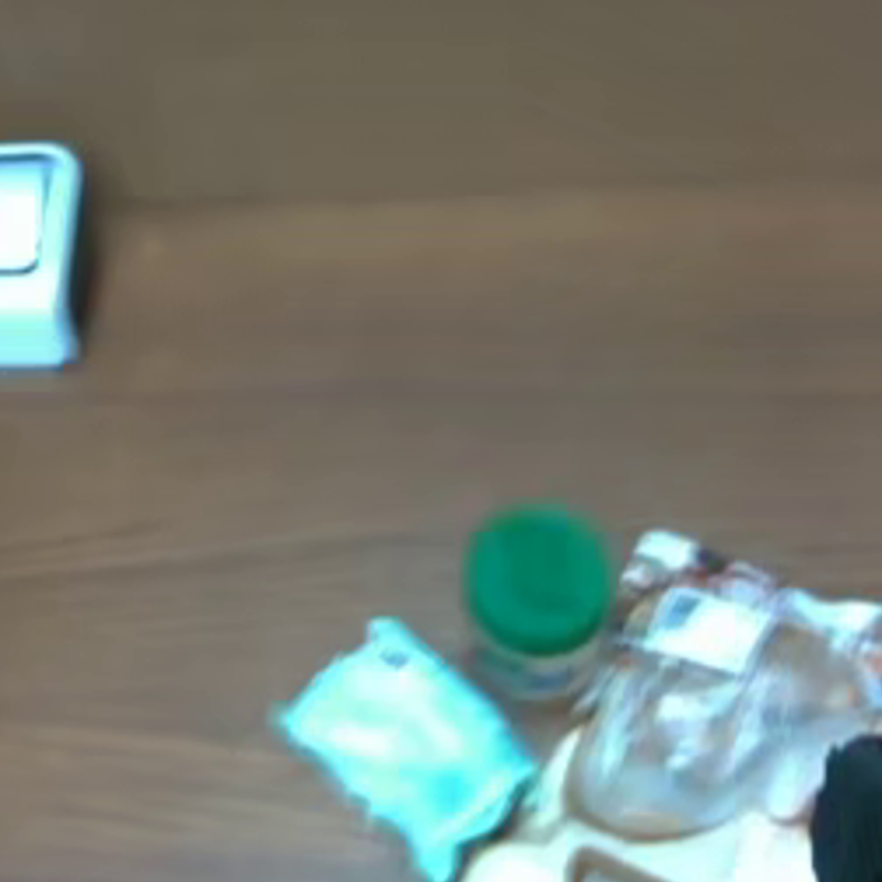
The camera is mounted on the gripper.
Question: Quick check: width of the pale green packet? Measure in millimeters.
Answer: 72 millimetres.

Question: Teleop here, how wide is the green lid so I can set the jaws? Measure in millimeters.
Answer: 61 millimetres.

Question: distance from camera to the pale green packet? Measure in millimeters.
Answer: 528 millimetres.

